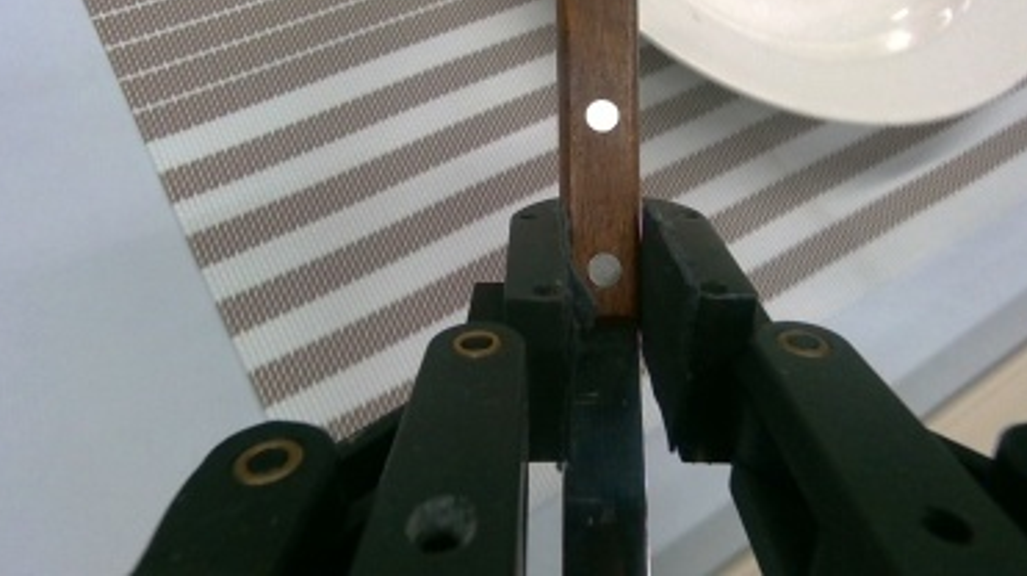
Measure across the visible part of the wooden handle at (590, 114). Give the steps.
Actual size ≈ 1.3 cm
Edge pixels: (561, 115), (636, 114)
Apparent size = sqrt((636 - 561)^2 + (115 - 114)^2) = 75 px
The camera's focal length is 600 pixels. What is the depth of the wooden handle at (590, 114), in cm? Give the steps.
Depth = focal length * actual size / apparent size = 600 * 1.3 / 75 = 10.4 cm
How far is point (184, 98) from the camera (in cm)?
19.1
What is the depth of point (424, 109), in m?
0.202
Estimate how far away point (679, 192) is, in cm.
20.5
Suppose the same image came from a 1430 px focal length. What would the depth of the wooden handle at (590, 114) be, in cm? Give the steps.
Depth = focal length * actual size / apparent size = 1430 * 1.3 / 75 = 24.8 cm
